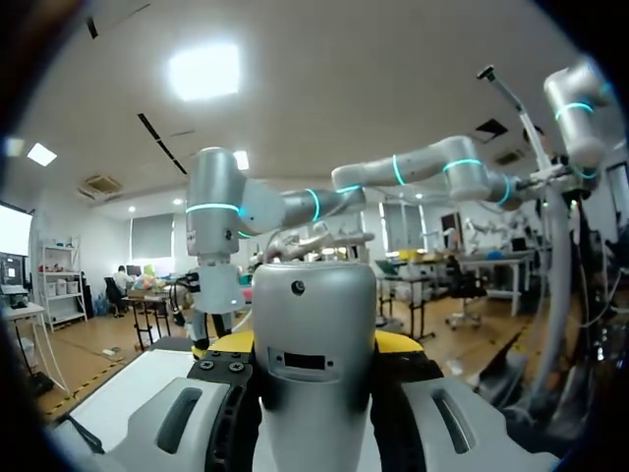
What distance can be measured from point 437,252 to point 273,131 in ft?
12.863

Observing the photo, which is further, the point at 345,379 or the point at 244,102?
the point at 244,102

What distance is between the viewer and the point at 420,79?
1.444m

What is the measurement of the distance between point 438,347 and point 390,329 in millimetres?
565

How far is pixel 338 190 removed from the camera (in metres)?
0.660

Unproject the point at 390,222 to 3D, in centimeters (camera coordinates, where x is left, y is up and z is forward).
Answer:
(-179.9, 51.6, 504.3)

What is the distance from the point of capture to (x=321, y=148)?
9.758 feet

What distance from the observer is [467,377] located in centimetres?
100.3

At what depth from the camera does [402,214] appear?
4869 mm

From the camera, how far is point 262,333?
7.3cm

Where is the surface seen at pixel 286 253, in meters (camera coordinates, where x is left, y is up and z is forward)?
(0.253, -0.077, 1.582)

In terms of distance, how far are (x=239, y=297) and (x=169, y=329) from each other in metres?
2.591

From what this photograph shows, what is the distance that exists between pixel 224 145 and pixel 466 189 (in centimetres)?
291.3

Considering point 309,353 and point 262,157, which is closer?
point 309,353

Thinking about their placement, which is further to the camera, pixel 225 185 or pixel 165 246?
pixel 165 246

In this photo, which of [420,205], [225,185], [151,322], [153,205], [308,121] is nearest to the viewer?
[225,185]

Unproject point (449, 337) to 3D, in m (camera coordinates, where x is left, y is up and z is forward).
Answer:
(-1.425, -1.037, 1.785)

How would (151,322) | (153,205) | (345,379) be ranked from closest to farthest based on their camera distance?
(345,379), (151,322), (153,205)

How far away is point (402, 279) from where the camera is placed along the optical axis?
198.1 centimetres

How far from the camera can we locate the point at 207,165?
29.8cm

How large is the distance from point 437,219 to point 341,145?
11.863ft

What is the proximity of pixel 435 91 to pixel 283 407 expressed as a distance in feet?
8.770

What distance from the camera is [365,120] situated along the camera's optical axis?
227.9cm
